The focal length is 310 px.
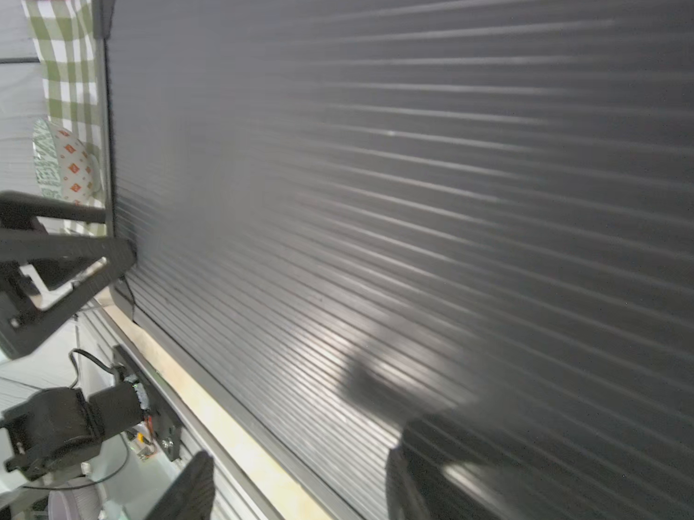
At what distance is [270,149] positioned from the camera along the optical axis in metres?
0.100

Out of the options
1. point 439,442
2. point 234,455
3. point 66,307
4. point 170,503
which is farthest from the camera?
point 234,455

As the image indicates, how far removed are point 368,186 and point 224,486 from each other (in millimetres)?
370

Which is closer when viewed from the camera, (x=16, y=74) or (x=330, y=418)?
(x=330, y=418)

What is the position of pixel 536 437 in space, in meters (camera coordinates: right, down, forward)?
(0.040, 0.036, 0.073)

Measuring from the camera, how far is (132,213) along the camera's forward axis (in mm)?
166

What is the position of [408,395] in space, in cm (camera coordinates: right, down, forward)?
(1.6, 3.5, 8.7)

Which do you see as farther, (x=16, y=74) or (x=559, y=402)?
(x=16, y=74)

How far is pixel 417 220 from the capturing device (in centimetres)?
7.8

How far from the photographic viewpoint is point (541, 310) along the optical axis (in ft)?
0.223

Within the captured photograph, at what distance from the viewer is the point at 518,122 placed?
0.217 ft

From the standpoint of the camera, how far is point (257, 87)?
0.098 m

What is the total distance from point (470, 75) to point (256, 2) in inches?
2.74

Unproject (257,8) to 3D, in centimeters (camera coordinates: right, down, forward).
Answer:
(-2.7, -7.1, 9.4)

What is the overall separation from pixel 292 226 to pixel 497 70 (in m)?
0.062

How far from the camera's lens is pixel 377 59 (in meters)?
0.078

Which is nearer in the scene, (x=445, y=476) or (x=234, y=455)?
(x=445, y=476)

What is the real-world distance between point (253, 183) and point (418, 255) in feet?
0.203

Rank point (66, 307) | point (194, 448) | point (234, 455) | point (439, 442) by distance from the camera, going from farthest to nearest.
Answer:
point (194, 448)
point (234, 455)
point (66, 307)
point (439, 442)

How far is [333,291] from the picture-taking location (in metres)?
0.095

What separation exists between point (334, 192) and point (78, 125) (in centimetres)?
45.4

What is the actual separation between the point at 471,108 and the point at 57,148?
481mm

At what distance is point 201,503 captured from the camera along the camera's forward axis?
0.074 metres
